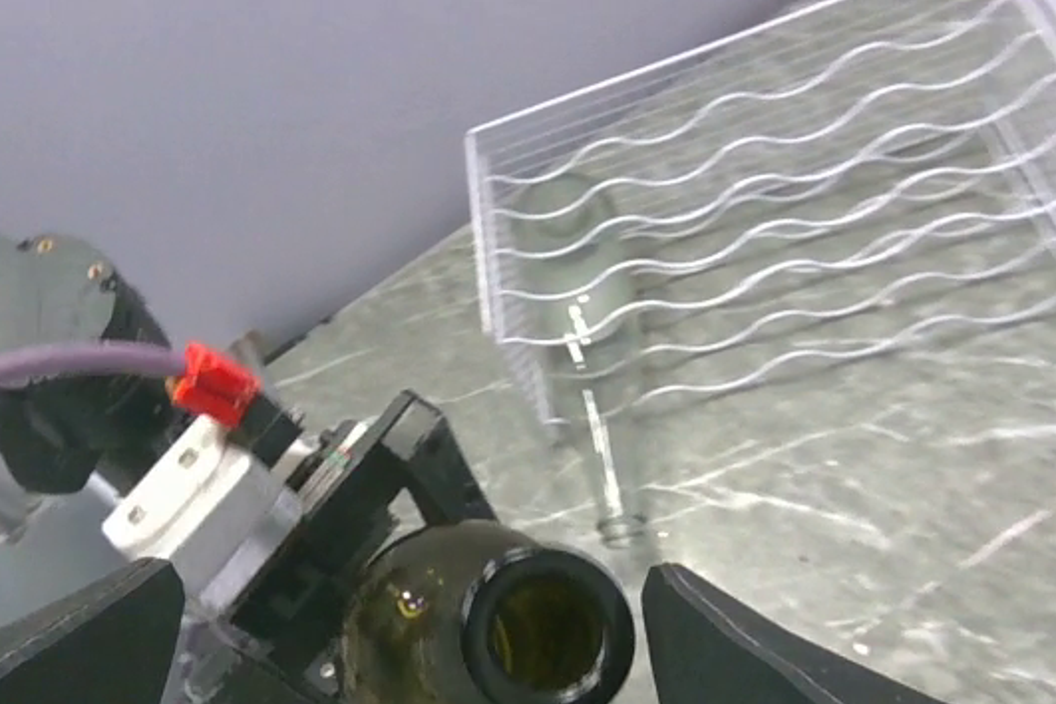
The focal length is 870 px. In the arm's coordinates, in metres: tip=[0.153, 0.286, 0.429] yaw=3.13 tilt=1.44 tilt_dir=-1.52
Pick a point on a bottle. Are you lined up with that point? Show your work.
Bottle: at (537, 649)
Spot straight below the gripper: (499, 662)
Offset right in the picture: about 0.007 m
Offset up in the picture: about 0.005 m
Picture right, in the arm's axes = (cos(yaw), sin(yaw)) = (cos(3.13), sin(3.13)) = (-1.000, 0.012)
Picture up, in the arm's axes = (-sin(yaw), cos(yaw)) = (-0.012, -1.000)
Move = offset right * picture right + offset up * picture up = 0.007 * (-1.000, 0.012) + 0.005 * (-0.012, -1.000) = (-0.007, -0.005) m
Goal = tip + move = (0.153, 0.286) + (-0.007, -0.005) = (0.146, 0.281) m
Length of the move = sqrt((-0.007)^2 + (-0.005)^2) = 0.009 m
Lined up (within 0.02 m)? 0.009 < 0.02, so yes
